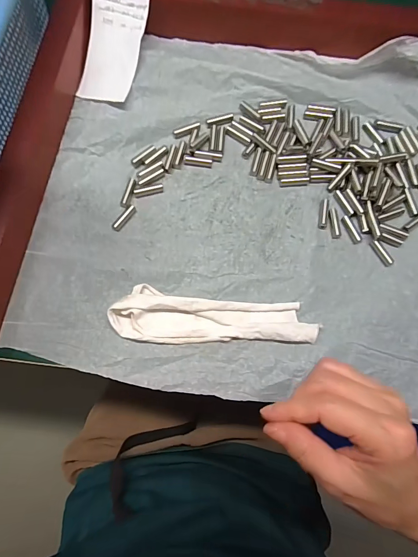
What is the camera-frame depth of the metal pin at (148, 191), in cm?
32.9
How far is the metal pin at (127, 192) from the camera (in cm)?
32.7
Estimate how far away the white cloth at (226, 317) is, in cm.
29.4
